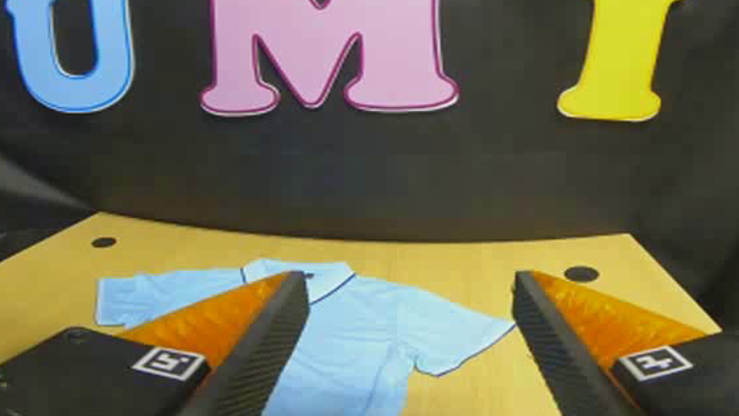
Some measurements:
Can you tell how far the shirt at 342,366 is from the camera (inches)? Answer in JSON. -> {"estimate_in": 18.1}
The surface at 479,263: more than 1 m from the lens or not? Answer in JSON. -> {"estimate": false}
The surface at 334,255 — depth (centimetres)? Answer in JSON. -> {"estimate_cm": 70.8}
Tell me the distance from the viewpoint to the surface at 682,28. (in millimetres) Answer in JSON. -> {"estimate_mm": 397}
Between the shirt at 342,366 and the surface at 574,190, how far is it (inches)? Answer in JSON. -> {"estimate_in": 19.2}
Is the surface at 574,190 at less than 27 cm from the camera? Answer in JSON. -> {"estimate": false}
